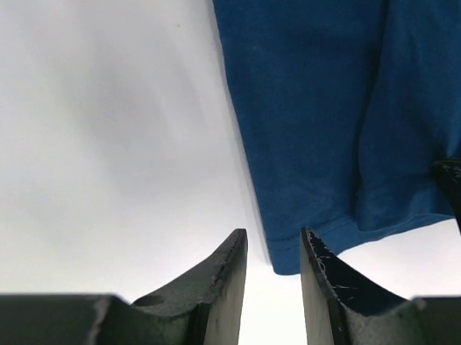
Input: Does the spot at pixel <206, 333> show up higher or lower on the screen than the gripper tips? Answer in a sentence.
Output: The spot at pixel <206, 333> is lower in the photo.
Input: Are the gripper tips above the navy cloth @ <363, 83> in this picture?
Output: No.
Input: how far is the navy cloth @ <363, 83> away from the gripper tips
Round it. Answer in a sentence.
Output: It measures 4 inches.
